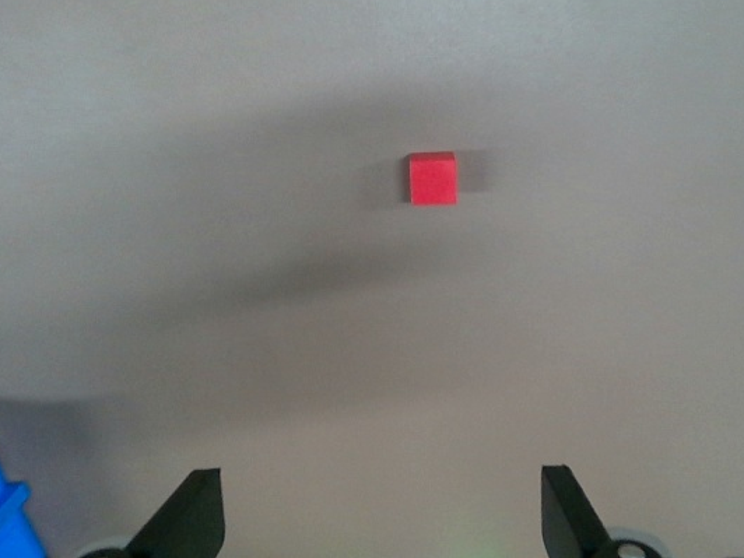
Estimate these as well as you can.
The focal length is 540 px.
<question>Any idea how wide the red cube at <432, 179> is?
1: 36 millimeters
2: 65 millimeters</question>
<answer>1</answer>
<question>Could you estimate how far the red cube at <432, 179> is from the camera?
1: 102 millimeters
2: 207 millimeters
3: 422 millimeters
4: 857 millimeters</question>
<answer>3</answer>
